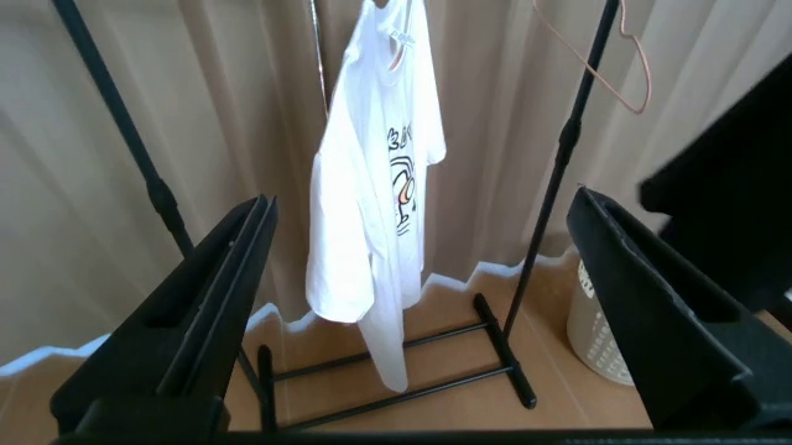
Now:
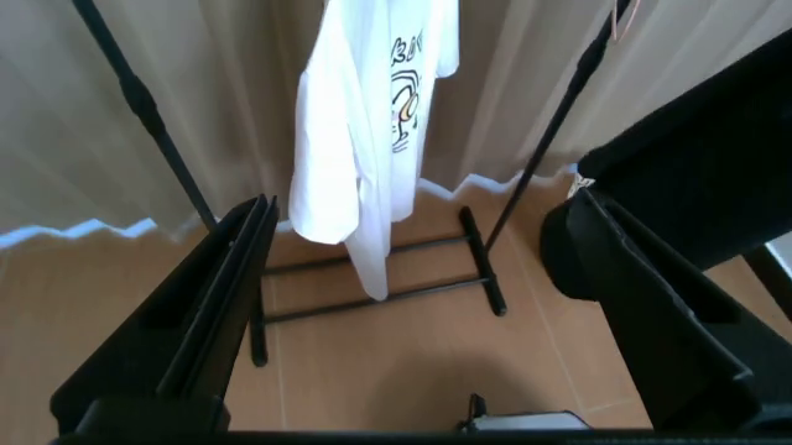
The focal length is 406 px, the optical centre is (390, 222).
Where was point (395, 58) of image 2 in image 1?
[390, 146]
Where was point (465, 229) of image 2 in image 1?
[481, 316]
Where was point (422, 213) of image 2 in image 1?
[436, 305]
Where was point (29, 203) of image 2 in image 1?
[48, 320]
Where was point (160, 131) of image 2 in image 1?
[179, 228]
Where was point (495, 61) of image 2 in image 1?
[486, 150]
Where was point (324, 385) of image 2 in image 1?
out of view
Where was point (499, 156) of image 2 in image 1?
[505, 238]
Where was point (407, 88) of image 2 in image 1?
[403, 173]
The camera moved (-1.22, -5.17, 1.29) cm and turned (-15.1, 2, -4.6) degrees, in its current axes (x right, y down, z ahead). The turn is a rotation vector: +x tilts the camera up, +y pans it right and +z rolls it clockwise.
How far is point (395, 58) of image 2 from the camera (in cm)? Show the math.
Match in image 1: (390, 146)
Lens distortion: small
With the camera's turn undone = (390, 146) rotated by (15.1, -2, 4.6) degrees = (386, 26)
Disparity in y = 26 - 58 = -32 px
Pixels from centre = 26 - 222 = -196 px
Depth = (focal length * move down - pixels from centre * move ahead) / disparity = (406 * (-5.17) - (-196) * 1.29) / (-32) = (-2099.02 - (-252.84)) / (-32) = -1846.18 / (-32) = 57.7 cm
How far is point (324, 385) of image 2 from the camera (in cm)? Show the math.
Match in image 1: out of view, so can't triangulate
Depth by eye ~ 115.2 cm
